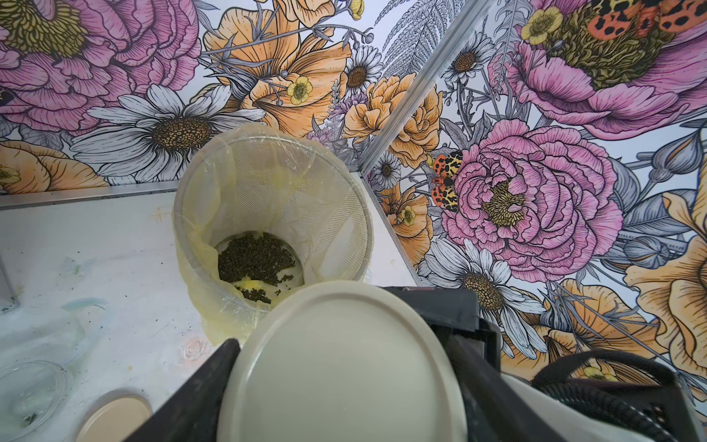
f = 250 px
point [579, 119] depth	0.47 m
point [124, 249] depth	0.47 m
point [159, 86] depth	0.42 m
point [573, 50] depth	0.46 m
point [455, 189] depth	0.69 m
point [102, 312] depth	0.41 m
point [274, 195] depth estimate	0.48 m
